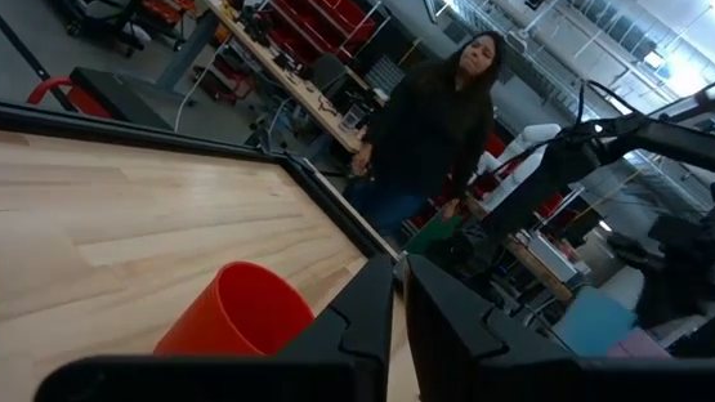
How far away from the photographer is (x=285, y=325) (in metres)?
0.310

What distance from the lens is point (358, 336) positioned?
0.207 feet

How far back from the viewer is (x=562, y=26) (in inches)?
145.59

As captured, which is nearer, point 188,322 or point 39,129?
point 188,322

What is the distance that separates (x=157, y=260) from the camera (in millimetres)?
374

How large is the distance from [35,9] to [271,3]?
8.157 feet

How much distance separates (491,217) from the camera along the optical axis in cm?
73.9

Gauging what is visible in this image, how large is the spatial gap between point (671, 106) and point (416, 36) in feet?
8.630

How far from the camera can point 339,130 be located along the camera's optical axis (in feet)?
7.159

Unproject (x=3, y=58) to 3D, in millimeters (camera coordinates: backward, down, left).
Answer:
(-1964, -668, 1662)

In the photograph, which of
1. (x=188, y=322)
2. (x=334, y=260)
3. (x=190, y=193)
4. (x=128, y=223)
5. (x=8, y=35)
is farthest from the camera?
(x=8, y=35)

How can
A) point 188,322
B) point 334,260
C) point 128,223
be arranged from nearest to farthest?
1. point 188,322
2. point 128,223
3. point 334,260

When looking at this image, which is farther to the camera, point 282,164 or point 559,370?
point 282,164

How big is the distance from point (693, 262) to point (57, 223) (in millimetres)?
633

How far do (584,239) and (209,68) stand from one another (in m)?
3.513

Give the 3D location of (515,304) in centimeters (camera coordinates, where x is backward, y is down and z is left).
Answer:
(-261.3, 65.5, -100.1)

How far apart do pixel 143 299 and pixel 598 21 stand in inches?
155.17

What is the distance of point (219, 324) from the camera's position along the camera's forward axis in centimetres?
23.8

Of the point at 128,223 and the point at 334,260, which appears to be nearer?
the point at 128,223

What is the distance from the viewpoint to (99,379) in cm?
3.5

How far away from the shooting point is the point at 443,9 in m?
4.564

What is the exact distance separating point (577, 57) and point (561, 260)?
2.248 metres

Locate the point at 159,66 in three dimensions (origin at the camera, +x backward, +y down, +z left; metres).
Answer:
(-3.284, -1.056, 1.557)
